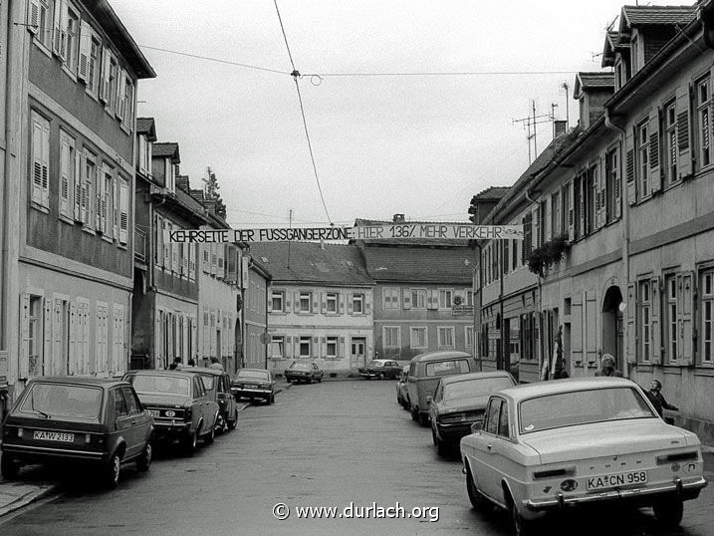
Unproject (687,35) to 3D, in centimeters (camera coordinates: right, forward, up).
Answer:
(579, 2054, 407)

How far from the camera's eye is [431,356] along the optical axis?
1311 inches

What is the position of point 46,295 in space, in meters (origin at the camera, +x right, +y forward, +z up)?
(-6.84, 25.81, -0.60)

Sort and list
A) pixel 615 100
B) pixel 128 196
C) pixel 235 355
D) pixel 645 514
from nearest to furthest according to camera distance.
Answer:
1. pixel 645 514
2. pixel 615 100
3. pixel 128 196
4. pixel 235 355

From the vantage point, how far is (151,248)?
41.9 m

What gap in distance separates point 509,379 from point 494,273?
103 ft

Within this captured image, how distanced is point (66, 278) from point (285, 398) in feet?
88.9

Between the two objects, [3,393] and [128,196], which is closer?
[3,393]

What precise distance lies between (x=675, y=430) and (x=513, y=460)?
1561 millimetres

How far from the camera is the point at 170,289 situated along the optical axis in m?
45.4

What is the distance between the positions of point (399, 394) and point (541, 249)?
433 inches

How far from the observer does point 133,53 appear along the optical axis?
3416cm

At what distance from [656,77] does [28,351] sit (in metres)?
14.0

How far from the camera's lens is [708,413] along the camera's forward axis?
20.9 meters

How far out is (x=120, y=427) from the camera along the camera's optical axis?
16520mm

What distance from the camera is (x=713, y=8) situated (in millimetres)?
19086

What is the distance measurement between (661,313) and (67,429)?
13.1m

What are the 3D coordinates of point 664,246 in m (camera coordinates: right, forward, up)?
(6.21, 23.65, 0.43)

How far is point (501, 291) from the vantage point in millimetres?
50305

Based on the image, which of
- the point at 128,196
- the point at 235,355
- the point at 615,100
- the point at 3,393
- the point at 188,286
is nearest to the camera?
the point at 3,393

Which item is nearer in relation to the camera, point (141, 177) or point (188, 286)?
point (141, 177)

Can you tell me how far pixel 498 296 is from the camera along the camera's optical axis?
51.6 meters

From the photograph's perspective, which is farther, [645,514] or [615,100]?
[615,100]
